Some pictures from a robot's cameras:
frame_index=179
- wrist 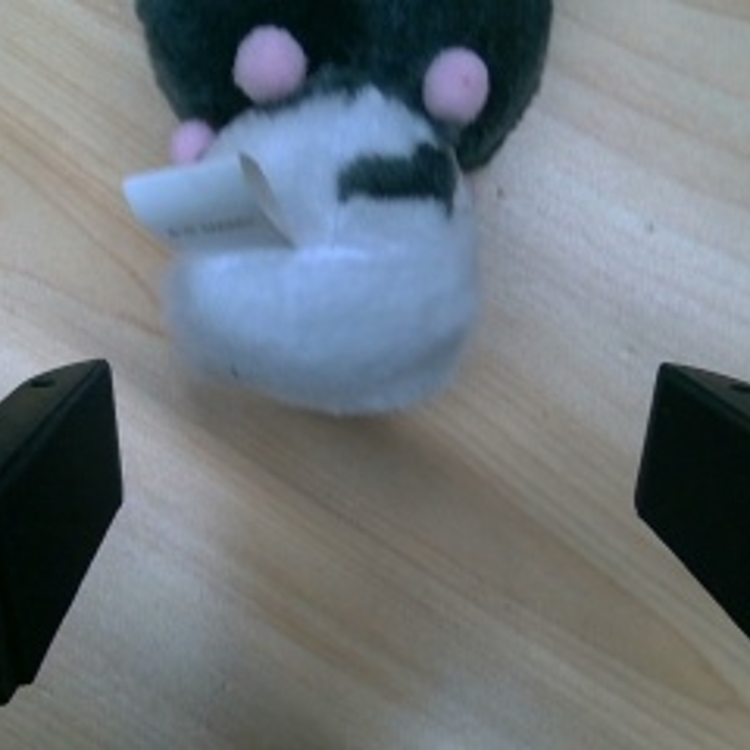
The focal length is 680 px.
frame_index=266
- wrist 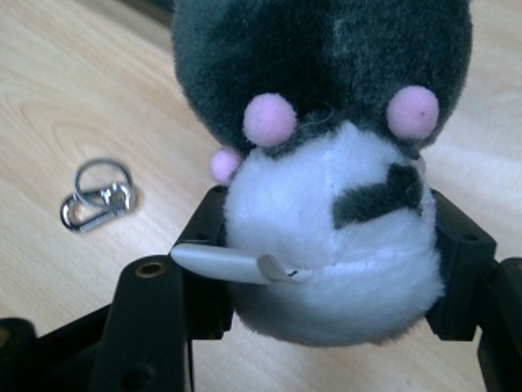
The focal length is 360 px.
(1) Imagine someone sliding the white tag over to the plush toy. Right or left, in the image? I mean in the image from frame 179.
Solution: Right.
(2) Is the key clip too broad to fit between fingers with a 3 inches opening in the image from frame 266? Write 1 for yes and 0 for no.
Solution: 0
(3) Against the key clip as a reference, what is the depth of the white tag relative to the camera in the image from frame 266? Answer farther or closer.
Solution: Closer.
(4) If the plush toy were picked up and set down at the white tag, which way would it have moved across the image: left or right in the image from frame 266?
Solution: Left.
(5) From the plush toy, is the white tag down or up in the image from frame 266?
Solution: Down.
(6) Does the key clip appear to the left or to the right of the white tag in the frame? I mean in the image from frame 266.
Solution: Left.
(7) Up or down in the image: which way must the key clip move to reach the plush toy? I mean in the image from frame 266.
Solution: Up.
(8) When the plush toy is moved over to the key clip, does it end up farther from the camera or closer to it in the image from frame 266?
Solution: Farther.
